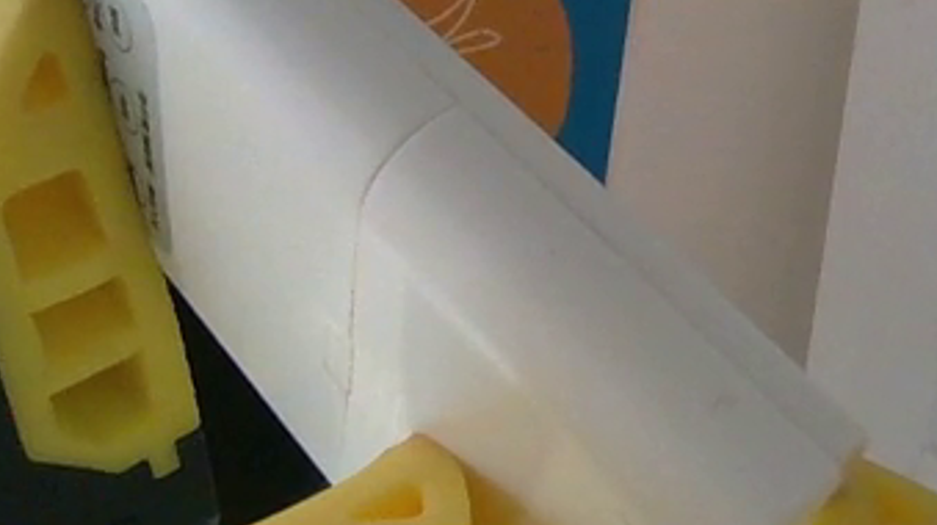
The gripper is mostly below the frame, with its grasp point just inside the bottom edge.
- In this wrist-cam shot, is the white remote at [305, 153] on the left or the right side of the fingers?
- left
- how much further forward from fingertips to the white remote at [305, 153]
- 0.007 m
